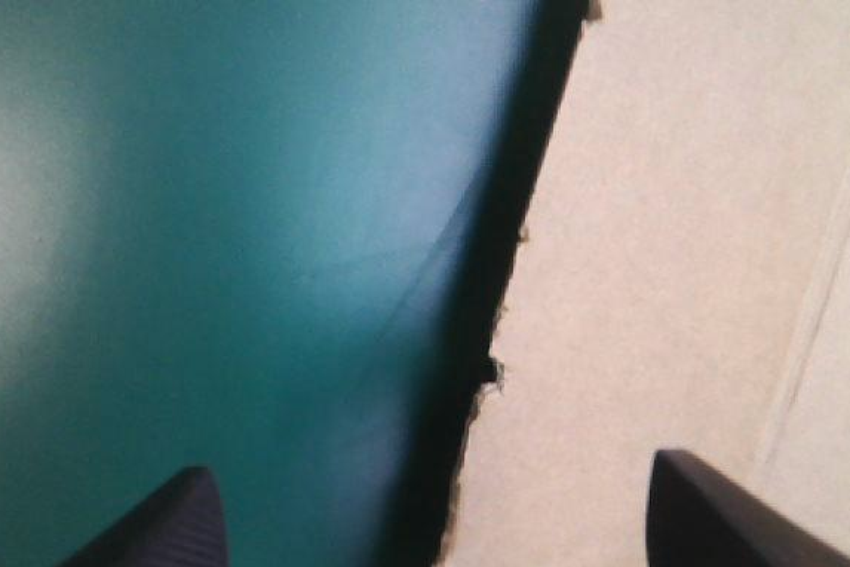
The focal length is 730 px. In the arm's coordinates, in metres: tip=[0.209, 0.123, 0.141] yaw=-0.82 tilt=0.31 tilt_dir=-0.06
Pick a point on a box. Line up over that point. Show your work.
Box: at (672, 267)
Going straight down, the gripper lands at: (371, 405)
Gap right in the picture ~ 0.082 m
Gap up in the picture ~ 0.030 m
Picture right, in the arm's axes = (cos(yaw), sin(yaw)) = (cos(-0.82), sin(-0.82)) = (0.682, -0.731)
Picture up, in the arm's axes = (-sin(yaw), cos(yaw)) = (0.731, 0.682)
Move = gap right * picture right + gap up * picture up = 0.082 * (0.682, -0.731) + 0.030 * (0.731, 0.682) = (0.078, -0.039) m
Goal = tip + move = (0.209, 0.123) + (0.078, -0.039) = (0.287, 0.084) m
Length of the move = sqrt(0.078**2 + (-0.039)**2) = 0.087 m
Lined up before the move (within 0.02 m)? 0.087 >= 0.02, so no
